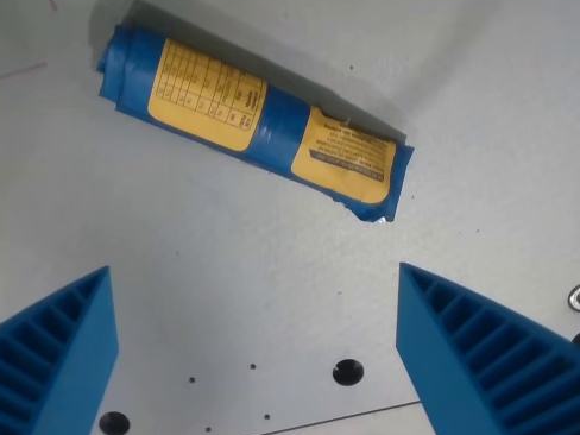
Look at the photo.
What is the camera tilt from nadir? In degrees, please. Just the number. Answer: 20
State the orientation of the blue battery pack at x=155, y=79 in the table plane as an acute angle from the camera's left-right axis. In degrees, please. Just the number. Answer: 26
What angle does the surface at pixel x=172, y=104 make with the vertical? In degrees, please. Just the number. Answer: 73
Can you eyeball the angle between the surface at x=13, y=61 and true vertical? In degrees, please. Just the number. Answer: 90
